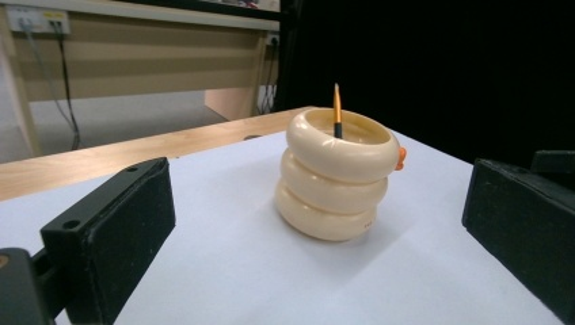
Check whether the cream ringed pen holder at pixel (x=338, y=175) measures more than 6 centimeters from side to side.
Yep.
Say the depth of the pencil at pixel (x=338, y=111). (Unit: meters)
0.288 meters.
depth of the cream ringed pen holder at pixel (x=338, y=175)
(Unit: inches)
9.1 inches.
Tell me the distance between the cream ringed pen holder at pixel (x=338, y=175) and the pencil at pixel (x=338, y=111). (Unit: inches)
3.3 inches.
